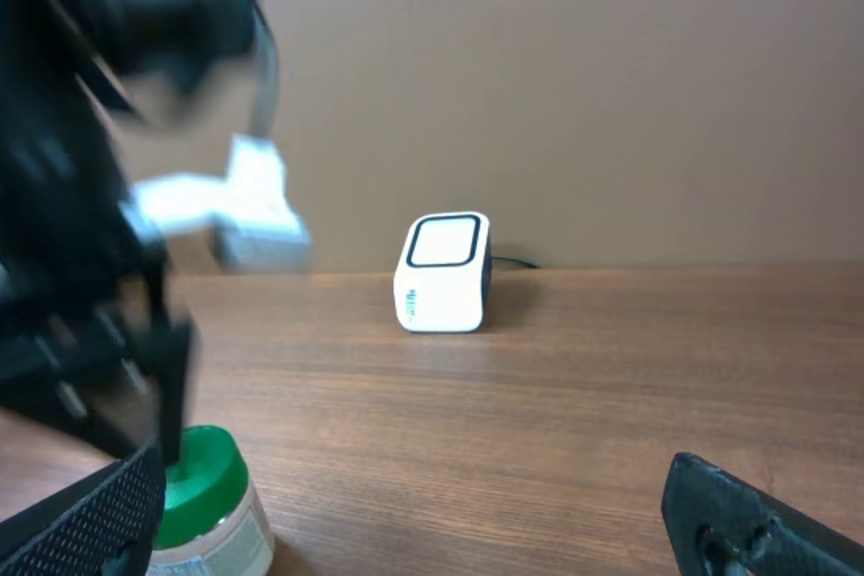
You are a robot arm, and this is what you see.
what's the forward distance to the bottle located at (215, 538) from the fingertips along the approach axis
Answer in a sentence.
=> In the pointing direction, the distance still to close between the jaws and the bottle located at (215, 538) is 10.9 centimeters.
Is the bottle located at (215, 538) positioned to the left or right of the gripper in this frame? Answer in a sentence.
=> The bottle located at (215, 538) lies to the gripper's left.
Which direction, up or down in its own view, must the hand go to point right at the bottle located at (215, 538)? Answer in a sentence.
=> In the gripper's camera frame, the direction toward the bottle located at (215, 538) is down.
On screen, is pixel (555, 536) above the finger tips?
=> No.
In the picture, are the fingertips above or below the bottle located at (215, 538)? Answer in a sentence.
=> The fingertips appear above the bottle located at (215, 538) in the picture.
